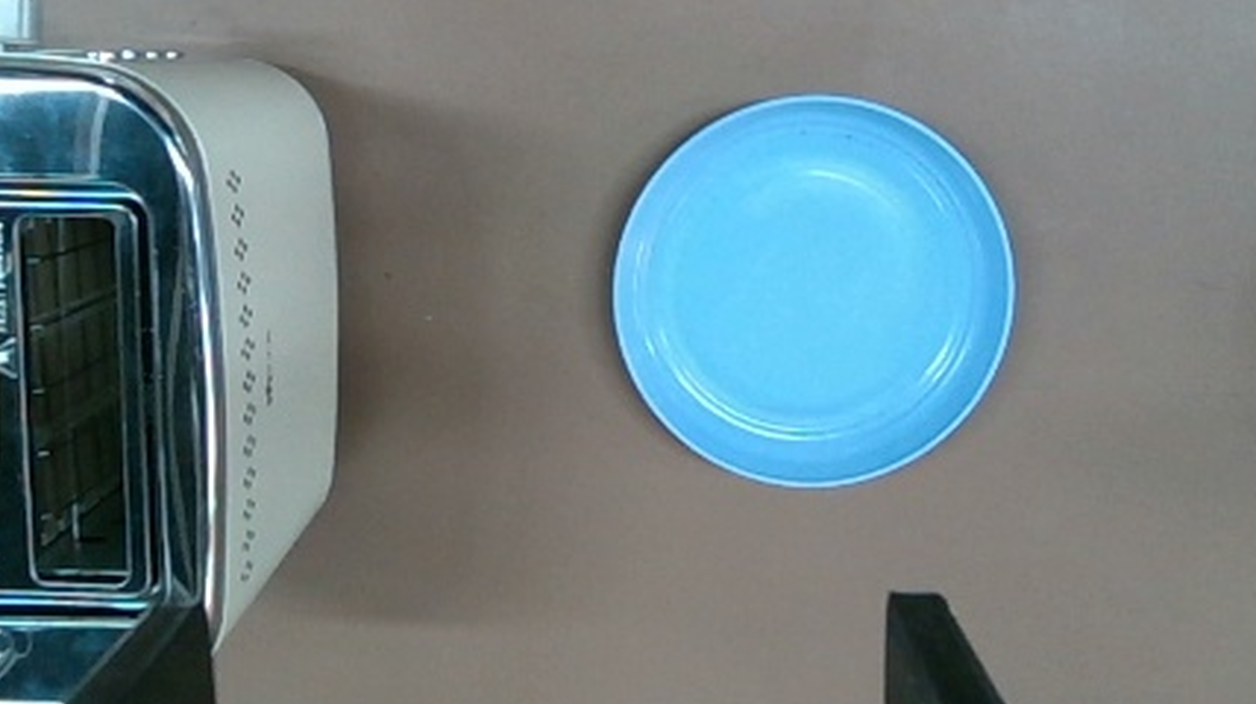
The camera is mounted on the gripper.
A card covers exactly one half of the image, right or left. Which half must it be if the toaster is hidden?
left
Which way should the camera pan to bring the toaster to the centre of the view, right or left?
left
Measured horizontally, which side edge of the photo is a shorter distance from the blue plate at pixel (817, 288): right or left?
right
